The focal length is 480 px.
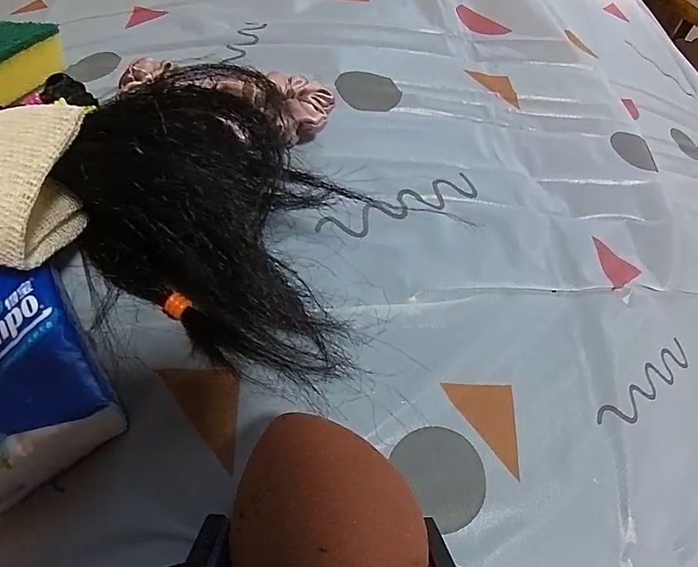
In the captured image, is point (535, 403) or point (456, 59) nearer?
point (535, 403)

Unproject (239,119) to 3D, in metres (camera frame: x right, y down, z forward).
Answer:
(-0.028, -0.046, 0.121)

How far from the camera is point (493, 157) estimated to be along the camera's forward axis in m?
0.20

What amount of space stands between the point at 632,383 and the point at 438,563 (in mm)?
115

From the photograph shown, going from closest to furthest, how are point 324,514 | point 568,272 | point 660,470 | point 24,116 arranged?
1. point 324,514
2. point 24,116
3. point 660,470
4. point 568,272

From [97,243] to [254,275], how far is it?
0.06m

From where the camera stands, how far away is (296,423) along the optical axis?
104mm

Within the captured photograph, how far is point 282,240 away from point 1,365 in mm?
97

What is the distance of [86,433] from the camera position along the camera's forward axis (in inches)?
3.98

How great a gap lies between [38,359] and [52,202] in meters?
0.05

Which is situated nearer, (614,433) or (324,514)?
(324,514)

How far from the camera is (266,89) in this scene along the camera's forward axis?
13.0 centimetres

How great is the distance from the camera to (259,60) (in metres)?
0.21

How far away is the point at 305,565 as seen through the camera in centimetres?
7.5

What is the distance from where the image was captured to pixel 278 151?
122 millimetres

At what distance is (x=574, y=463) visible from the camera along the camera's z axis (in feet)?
0.44

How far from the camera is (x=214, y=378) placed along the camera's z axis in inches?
5.14

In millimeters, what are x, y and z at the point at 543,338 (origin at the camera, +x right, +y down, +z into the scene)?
(68, 16, 155)

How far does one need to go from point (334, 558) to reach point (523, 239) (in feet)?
0.46

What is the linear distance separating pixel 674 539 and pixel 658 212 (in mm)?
157

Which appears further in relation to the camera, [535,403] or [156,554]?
[535,403]

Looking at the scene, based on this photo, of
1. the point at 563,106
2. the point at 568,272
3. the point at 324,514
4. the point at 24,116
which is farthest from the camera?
the point at 563,106

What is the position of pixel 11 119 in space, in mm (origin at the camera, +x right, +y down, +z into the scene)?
(-91, -54, 104)
